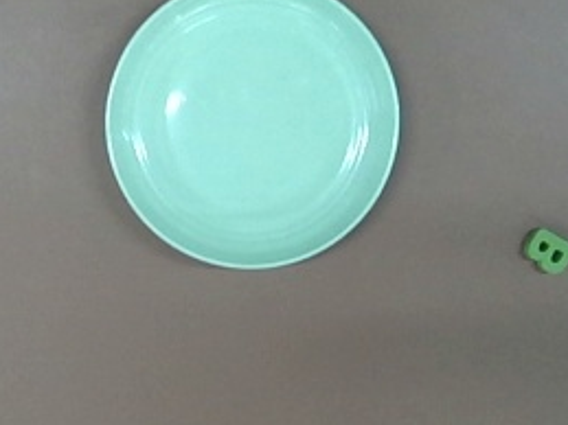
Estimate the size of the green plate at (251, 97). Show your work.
Real size ≈ 19.9 cm
Edges: (149, 225), (356, 18)
Size in the image = √((356 - 149)² + (225 - 18)²) = 293 px
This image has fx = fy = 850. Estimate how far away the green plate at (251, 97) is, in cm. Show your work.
Distance = focal length · real size / size in the image = 850 · 19.9 / 293 = 57.7 cm
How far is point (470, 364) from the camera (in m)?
0.62
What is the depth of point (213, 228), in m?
0.60
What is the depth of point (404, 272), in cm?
61.3
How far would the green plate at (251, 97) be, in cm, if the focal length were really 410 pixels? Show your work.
Distance = focal length · real size / size in the image = 410 · 19.9 / 293 = 27.8 cm
